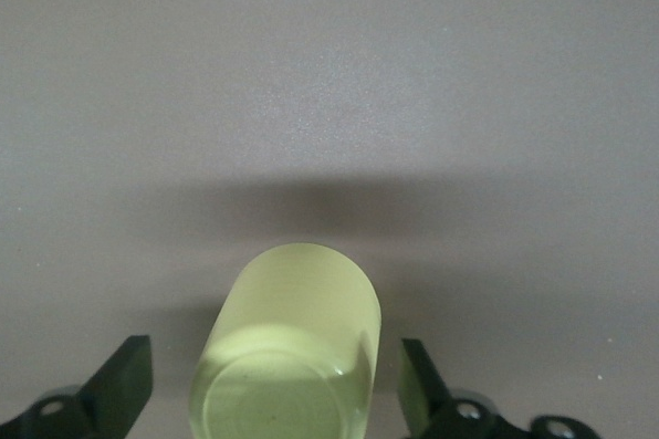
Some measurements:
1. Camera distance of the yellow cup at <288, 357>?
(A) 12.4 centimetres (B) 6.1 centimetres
A
